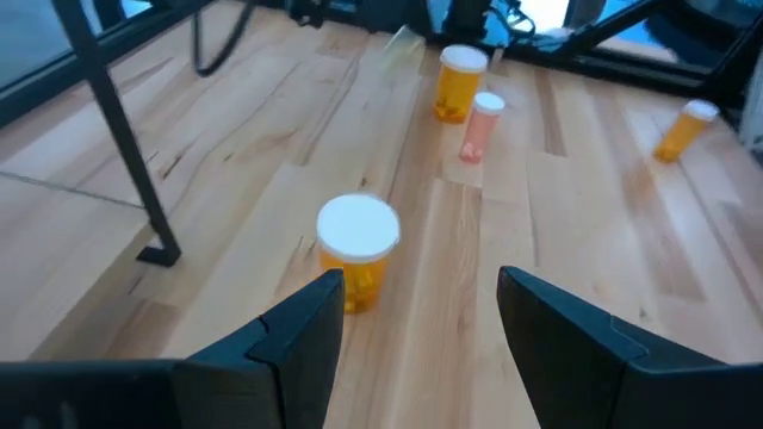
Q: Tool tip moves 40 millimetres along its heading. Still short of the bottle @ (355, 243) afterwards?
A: yes
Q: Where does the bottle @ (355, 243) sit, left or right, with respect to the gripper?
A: left
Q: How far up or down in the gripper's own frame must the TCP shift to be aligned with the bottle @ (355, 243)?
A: down 26 millimetres
